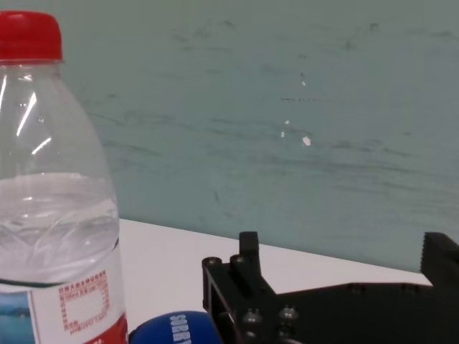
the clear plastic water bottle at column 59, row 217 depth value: 17.3 centimetres
